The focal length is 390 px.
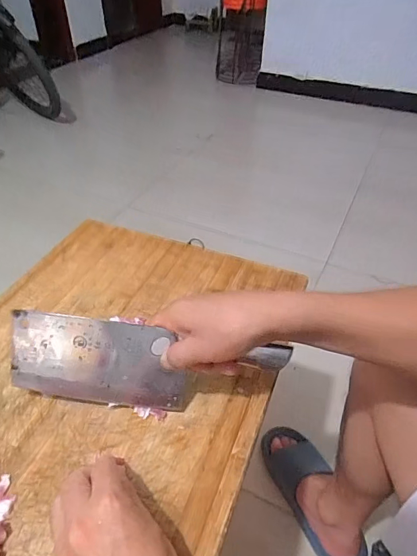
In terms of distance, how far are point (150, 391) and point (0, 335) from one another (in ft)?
0.729

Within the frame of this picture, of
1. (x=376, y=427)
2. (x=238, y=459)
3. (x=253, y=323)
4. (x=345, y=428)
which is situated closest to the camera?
(x=253, y=323)

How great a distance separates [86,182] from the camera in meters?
2.083

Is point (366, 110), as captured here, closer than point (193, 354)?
No

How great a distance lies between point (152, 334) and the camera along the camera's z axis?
393 mm

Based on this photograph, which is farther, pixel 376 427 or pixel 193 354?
pixel 376 427

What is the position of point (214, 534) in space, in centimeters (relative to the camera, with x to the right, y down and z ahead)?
(0.4, 22.4, 33.4)

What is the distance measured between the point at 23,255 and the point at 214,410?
76.94 inches

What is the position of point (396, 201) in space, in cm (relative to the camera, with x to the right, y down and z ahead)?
(78.0, -31.4, 168.2)

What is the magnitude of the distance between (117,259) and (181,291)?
0.126m

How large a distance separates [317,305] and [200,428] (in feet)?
0.586

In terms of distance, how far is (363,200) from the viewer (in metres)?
1.654

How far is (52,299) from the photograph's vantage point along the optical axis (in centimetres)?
53.5

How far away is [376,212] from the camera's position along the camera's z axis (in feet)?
5.367

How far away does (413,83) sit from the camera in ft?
7.230

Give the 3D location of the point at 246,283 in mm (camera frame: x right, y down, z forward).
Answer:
(55, 9, 573)

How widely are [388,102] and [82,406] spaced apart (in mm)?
2592

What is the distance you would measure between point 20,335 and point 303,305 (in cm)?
28.2

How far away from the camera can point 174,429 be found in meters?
0.402

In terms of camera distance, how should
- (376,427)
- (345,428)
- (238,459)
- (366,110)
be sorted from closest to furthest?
(238,459), (376,427), (345,428), (366,110)

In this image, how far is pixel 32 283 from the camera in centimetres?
56.2

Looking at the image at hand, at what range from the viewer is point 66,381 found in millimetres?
407

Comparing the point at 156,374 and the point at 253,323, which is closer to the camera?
the point at 253,323
